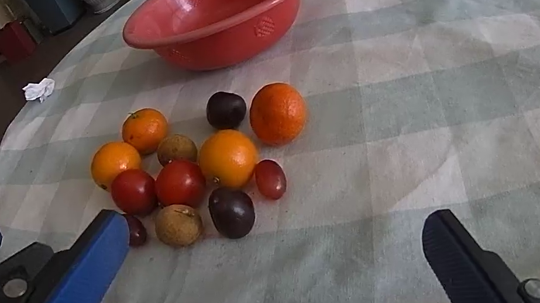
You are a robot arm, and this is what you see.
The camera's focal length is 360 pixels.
Prompt: Set the gripper width for the dark plum-like fruit at 231,206: how wide is it? Tell me briefly.
Response: Close to 2.4 cm.

Prompt: how far away is the white tissue from the camera in this shot
Tell me briefly.
Response: 42.1 cm.

